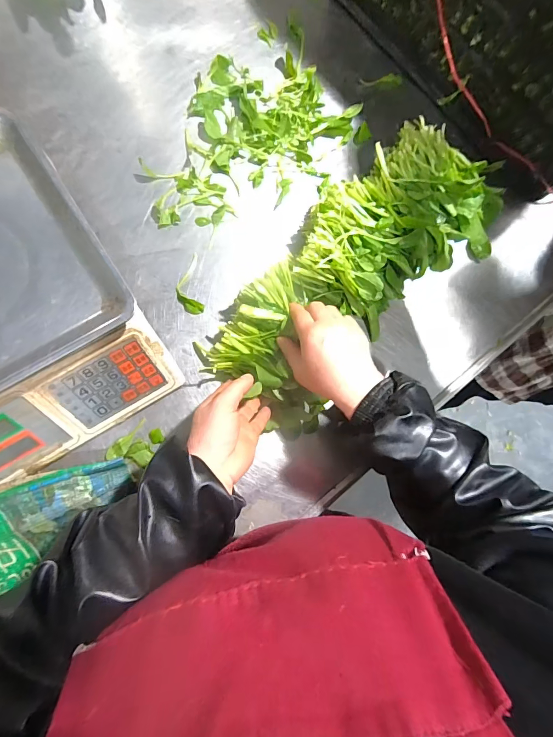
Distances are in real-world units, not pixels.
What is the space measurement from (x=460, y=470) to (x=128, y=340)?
34.6cm

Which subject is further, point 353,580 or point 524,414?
point 524,414

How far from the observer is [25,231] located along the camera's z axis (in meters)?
0.346

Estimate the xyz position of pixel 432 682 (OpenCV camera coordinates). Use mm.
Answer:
(75, 152, 168)

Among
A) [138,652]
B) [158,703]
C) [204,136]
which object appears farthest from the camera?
[204,136]

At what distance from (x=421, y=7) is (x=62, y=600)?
772 mm

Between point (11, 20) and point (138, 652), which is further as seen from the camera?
point (11, 20)

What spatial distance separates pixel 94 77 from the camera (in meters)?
0.475

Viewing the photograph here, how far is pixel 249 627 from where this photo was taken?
0.665 feet

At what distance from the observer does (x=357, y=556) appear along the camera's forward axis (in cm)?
23.8

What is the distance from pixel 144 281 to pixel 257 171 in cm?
21.8

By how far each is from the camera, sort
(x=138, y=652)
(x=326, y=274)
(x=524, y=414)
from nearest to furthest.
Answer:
1. (x=138, y=652)
2. (x=326, y=274)
3. (x=524, y=414)

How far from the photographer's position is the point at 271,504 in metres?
0.432

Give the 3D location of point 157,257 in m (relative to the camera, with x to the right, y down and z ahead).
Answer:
(-0.156, -0.145, 0.454)

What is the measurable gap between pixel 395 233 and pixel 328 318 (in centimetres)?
15.1

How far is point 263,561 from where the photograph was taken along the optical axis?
0.828 feet

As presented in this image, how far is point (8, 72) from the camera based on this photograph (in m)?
0.454

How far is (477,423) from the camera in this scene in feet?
4.207

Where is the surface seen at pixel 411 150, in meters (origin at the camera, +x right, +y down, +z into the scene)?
(0.172, -0.277, 0.443)

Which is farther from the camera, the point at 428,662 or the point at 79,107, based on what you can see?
the point at 79,107

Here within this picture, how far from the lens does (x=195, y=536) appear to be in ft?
0.928

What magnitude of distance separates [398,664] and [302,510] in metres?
0.261

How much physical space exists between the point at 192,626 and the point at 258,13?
740mm
